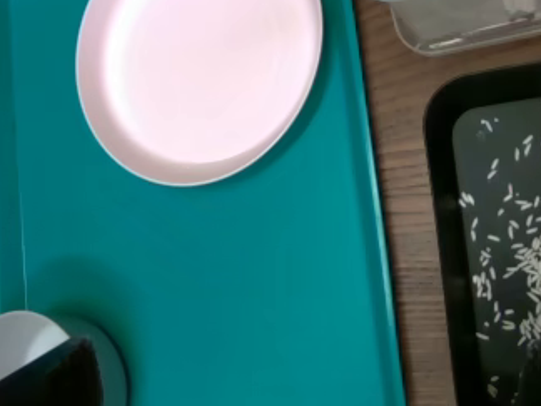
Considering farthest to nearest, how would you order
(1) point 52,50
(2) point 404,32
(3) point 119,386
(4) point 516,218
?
(1) point 52,50 → (3) point 119,386 → (2) point 404,32 → (4) point 516,218

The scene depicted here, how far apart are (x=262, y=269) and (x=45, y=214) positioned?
188 millimetres

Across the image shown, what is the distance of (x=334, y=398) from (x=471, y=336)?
0.090 meters

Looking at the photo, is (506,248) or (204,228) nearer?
(506,248)

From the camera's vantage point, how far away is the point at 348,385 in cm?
32.6

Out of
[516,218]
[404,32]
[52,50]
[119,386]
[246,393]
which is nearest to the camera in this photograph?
[516,218]

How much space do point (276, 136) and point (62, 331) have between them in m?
0.193

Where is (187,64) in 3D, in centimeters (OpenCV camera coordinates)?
(-5.6, -9.6, 37.3)

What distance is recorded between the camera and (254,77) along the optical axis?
13.87 inches

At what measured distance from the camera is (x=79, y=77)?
1.274 ft

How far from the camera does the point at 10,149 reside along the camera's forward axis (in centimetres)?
44.3

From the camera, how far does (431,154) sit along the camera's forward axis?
11.86 inches

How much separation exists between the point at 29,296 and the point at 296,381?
0.225 metres

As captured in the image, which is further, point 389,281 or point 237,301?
point 237,301

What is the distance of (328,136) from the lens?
33.5cm

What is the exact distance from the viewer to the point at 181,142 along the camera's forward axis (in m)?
0.374

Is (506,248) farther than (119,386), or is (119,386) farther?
(119,386)

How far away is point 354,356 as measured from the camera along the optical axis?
32.4cm

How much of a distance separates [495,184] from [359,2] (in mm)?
138

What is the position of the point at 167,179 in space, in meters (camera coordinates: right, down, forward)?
(-0.067, -0.016, 0.362)

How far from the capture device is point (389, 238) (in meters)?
0.317

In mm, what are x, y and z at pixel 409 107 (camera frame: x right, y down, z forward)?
(83, -56, 314)

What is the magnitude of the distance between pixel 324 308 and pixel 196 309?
91mm
